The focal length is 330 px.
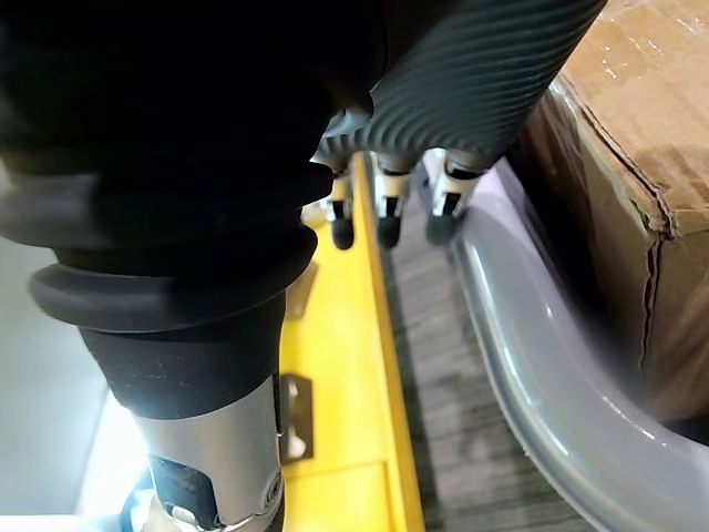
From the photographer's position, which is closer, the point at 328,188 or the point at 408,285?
the point at 328,188

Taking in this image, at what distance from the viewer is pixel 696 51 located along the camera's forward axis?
0.354 feet

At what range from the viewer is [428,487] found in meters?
0.580

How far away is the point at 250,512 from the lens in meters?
0.081

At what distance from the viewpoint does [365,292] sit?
59.8 cm

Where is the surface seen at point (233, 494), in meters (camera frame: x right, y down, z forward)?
(-0.026, 0.048, 0.077)

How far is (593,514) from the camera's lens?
3.90 inches

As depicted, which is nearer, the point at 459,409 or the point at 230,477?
the point at 230,477

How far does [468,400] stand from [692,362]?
522 millimetres

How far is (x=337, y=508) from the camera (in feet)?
1.445

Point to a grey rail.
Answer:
[531,334]

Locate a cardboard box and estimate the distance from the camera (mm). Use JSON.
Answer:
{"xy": [633, 143], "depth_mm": 108}

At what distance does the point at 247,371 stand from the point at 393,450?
44.4cm

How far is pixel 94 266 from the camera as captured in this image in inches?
2.03

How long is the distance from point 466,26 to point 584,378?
0.106 meters

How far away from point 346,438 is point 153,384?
46.1cm

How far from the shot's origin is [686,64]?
108 mm

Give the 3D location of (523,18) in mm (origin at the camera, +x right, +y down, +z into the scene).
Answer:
(31, -47, 60)

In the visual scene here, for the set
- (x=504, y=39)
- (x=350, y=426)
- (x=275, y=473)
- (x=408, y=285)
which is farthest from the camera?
(x=408, y=285)
